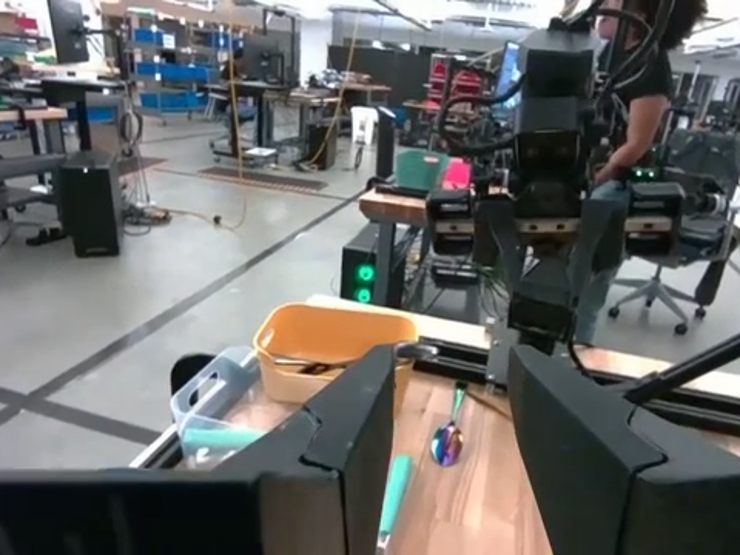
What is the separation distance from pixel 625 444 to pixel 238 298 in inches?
116.87

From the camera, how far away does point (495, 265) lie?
1.258 ft

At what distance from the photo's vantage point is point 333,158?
6098 mm

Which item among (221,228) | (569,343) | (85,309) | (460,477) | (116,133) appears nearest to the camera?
(460,477)

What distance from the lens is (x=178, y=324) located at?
2602mm

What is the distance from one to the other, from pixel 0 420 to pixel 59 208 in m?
1.844

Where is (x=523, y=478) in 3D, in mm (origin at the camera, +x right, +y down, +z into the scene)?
(173, 226, 545)

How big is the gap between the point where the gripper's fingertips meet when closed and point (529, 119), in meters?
0.282

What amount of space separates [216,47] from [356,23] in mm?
1600

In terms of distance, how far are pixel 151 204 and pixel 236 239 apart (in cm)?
117.2

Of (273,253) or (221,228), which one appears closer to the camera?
(273,253)

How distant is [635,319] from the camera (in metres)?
2.860

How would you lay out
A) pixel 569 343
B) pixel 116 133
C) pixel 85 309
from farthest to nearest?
pixel 116 133 > pixel 85 309 > pixel 569 343

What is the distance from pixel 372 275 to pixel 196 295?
4.006ft

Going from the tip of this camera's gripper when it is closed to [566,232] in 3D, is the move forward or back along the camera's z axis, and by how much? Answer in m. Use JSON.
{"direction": "forward", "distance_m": 0.256}

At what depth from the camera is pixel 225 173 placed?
224.69 inches

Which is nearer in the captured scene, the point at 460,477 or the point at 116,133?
the point at 460,477

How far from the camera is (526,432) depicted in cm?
9.1

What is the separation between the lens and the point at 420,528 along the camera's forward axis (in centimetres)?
48.0

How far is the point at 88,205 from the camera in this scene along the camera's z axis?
3297 mm

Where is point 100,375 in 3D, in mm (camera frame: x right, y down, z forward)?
(-1117, 409, 2165)

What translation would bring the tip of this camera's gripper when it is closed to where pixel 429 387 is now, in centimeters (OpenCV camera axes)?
(6.5, 13.6, 59.4)

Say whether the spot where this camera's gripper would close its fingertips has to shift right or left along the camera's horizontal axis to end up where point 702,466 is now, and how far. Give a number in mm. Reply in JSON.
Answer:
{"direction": "right", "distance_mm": 19}

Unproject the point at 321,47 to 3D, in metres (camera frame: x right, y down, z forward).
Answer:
(-0.527, -2.545, 5.574)

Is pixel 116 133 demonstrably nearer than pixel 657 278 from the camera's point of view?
No

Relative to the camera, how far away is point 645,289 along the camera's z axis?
9.751 feet

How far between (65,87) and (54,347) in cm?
235.1
